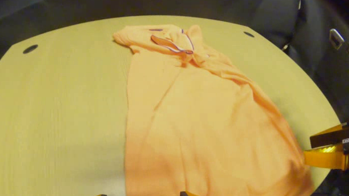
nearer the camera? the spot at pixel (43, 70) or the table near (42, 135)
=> The table near (42, 135)
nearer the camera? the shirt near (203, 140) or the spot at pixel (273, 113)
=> The shirt near (203, 140)
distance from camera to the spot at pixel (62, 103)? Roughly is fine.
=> 10 inches
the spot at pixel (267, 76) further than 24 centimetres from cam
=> Yes
